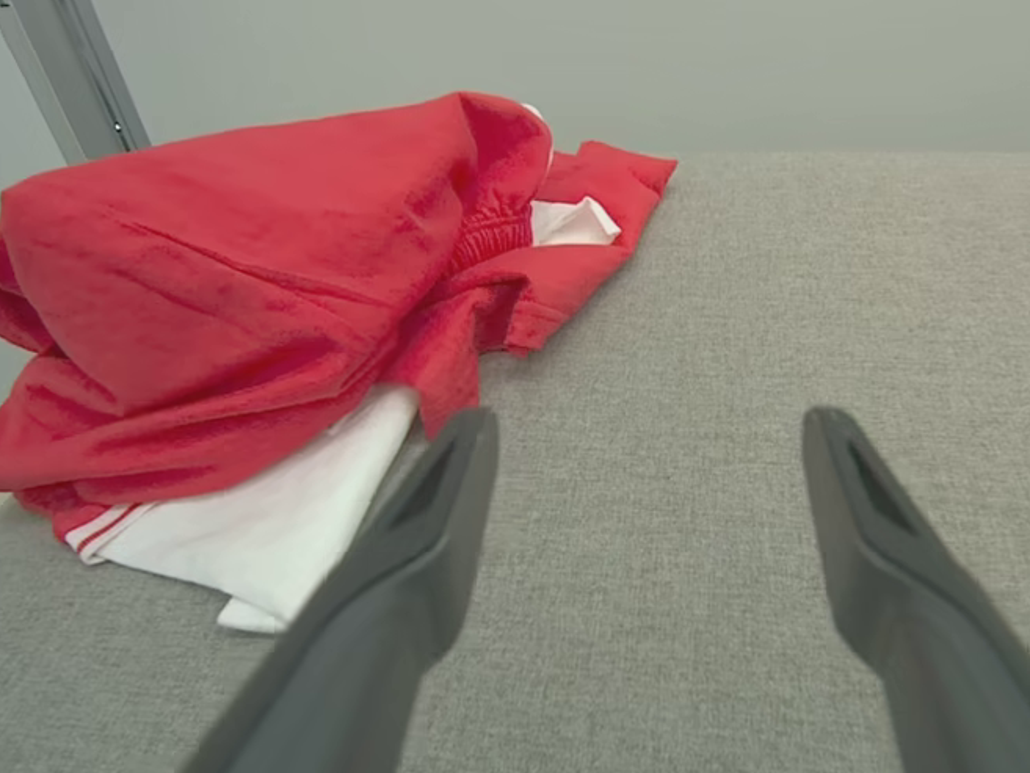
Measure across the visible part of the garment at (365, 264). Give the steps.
True size ~ 30.1 cm
Endpoints: (26, 367), (671, 172)
Apparent size = sqrt((671 - 26)**2 + (367 - 172)**2) = 674 px
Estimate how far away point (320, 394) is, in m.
0.250
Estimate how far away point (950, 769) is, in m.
0.064
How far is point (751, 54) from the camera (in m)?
0.717
